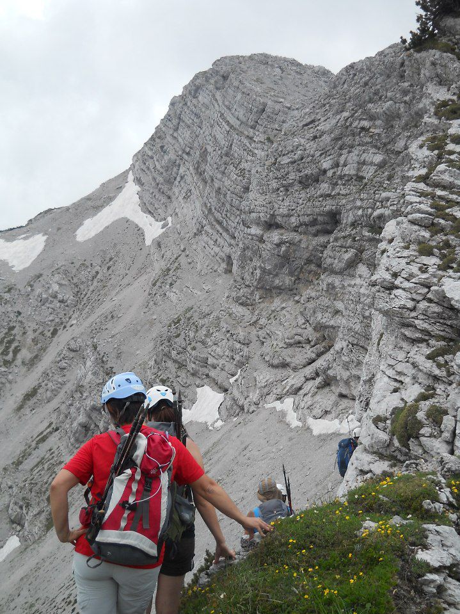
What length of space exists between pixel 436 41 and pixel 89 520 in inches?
1428

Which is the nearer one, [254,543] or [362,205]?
[254,543]

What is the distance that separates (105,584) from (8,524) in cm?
5206

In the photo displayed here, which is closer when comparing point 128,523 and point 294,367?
point 128,523

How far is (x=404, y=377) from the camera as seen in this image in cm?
1277

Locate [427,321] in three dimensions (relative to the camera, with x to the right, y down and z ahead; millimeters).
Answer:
(6173, 439, 13117)

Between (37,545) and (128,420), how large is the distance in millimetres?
42596

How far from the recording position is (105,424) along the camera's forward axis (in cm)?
4619

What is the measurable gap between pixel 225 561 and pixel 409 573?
2402mm

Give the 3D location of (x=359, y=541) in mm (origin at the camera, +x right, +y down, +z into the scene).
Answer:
(1727, 3129, 5613)

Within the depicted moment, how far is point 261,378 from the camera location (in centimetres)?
3300

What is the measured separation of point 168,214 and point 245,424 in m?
47.7

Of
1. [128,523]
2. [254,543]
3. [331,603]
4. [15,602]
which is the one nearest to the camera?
[128,523]

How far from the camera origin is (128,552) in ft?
12.6

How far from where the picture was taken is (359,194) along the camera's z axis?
101 ft

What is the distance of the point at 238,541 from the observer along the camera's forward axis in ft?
51.8

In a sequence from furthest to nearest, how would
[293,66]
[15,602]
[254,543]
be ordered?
1. [293,66]
2. [15,602]
3. [254,543]

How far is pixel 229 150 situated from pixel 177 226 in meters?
16.3

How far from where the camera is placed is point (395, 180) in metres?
28.1

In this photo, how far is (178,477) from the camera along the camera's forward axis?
462 cm

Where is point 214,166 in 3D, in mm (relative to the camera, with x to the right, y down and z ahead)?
(-1997, -18302, 54625)

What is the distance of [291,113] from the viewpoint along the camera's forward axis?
47.2 metres

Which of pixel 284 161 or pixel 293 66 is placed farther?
pixel 293 66
